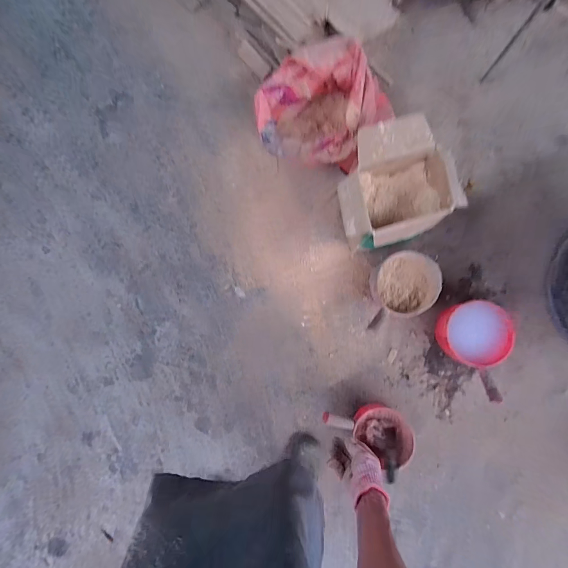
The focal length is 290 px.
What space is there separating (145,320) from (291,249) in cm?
62.6

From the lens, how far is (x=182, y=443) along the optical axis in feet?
3.458

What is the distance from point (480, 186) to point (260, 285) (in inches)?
38.01

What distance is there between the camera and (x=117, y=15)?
54.54 inches

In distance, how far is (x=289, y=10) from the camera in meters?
1.095

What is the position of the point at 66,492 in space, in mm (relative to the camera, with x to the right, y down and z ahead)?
(-793, 762, 1048)

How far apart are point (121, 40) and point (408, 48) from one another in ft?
4.316

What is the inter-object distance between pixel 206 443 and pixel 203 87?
4.815 feet

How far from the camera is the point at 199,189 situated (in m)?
1.183

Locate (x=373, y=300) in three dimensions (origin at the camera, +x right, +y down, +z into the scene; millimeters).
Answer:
(330, 61, 1058)

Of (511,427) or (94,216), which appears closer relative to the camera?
(511,427)

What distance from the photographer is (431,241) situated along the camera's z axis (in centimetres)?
112.2

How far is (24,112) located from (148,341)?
1.252 metres

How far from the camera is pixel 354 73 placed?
88.4 cm

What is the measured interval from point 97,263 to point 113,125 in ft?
2.039

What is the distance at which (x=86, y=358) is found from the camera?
111.4 centimetres

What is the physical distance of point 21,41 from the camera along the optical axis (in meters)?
1.387

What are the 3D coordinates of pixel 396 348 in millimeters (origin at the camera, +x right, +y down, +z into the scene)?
(412, 237, 1049)

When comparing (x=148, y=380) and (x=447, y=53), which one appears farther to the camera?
(x=447, y=53)

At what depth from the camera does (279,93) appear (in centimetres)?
102.7

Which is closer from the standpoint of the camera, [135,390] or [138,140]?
[135,390]
